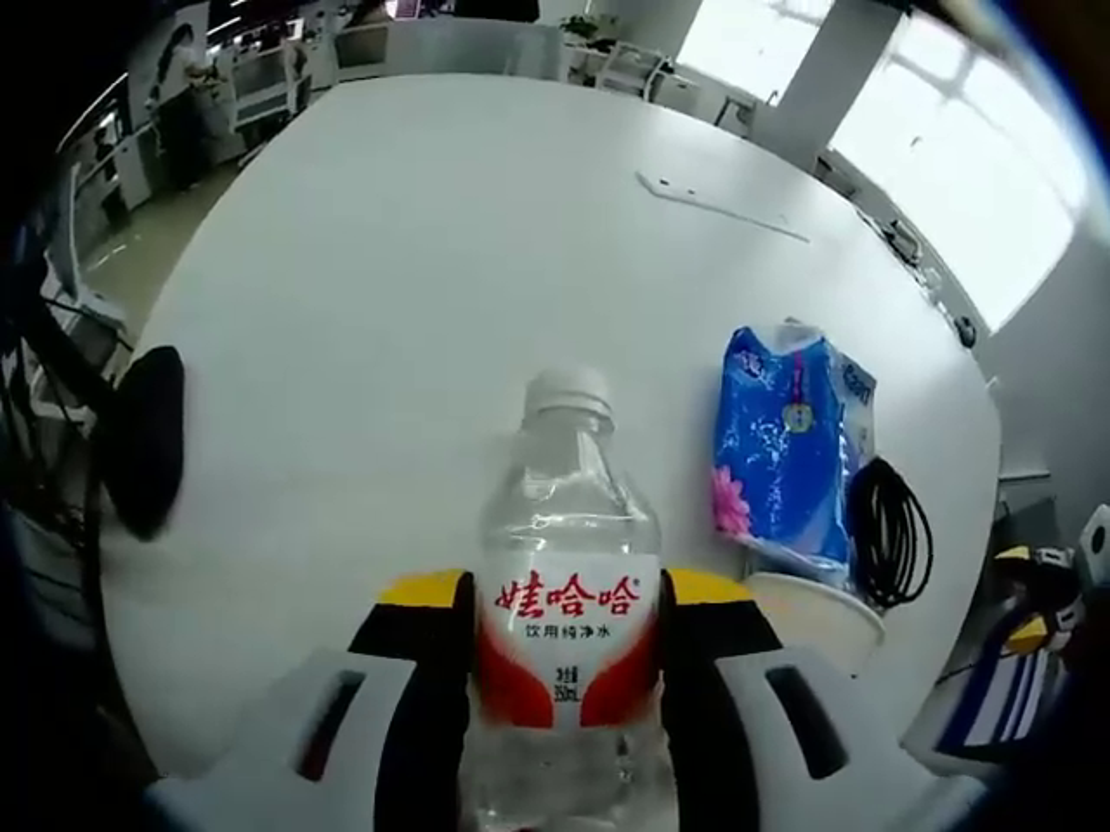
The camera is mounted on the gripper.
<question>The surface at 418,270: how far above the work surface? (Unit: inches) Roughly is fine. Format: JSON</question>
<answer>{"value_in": 0}</answer>
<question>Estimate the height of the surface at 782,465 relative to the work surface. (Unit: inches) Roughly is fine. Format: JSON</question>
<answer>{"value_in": 1}</answer>
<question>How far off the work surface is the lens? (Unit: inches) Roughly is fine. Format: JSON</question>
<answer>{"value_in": 6}</answer>
